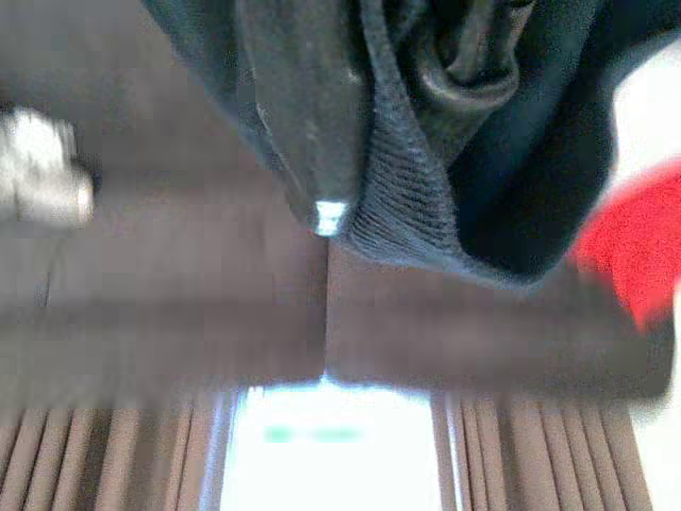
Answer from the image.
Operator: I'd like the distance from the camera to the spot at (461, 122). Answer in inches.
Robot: 2.6 inches
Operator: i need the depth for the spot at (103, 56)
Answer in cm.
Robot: 64.5 centimetres
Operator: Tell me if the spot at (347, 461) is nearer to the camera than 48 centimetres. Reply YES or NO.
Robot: NO
